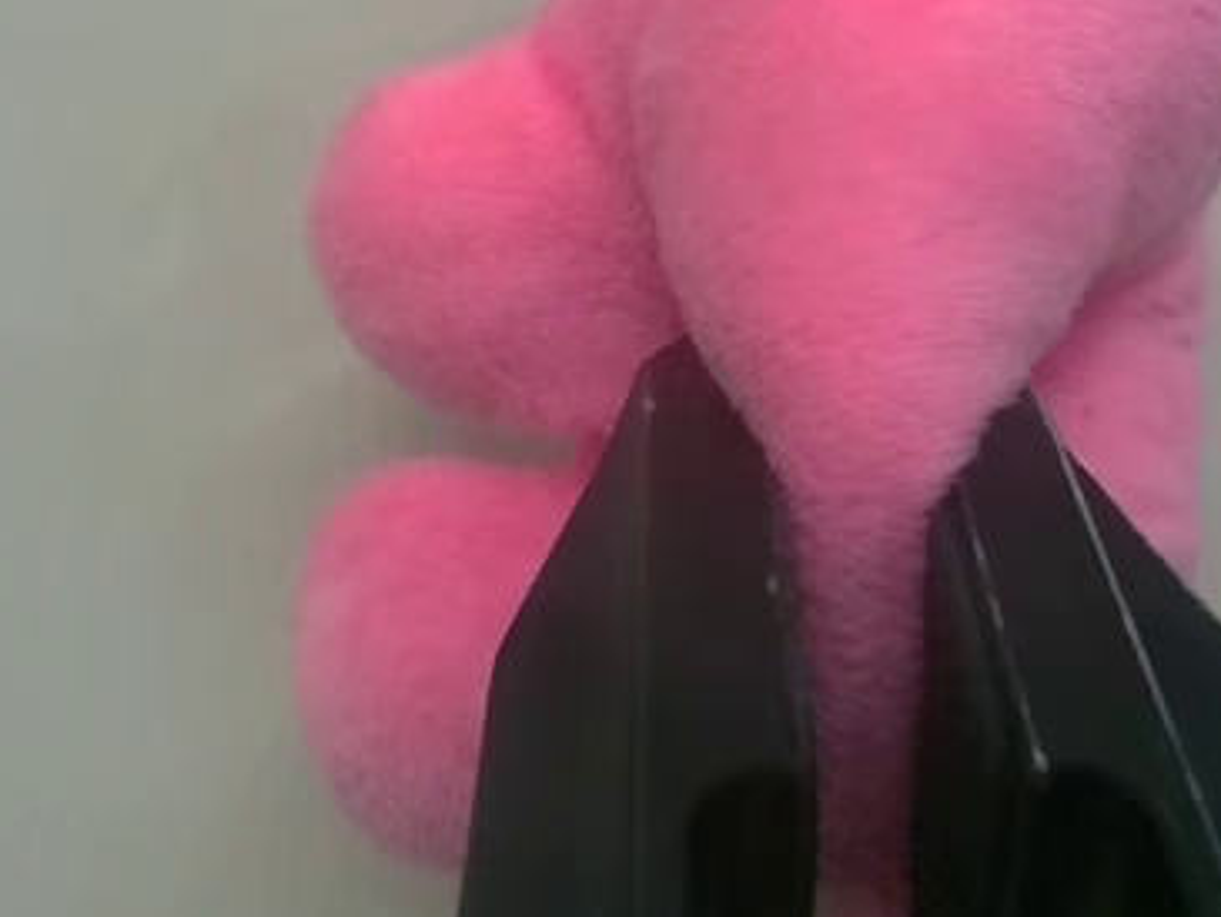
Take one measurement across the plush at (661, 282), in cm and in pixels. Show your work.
True size ~ 6.9 cm
Edges: (311, 226), (1199, 369)
Apparent size = sqrt((1199 - 311)**2 + (369 - 226)**2) = 899 px
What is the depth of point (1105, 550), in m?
0.06
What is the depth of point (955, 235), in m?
0.07
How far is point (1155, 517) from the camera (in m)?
0.09
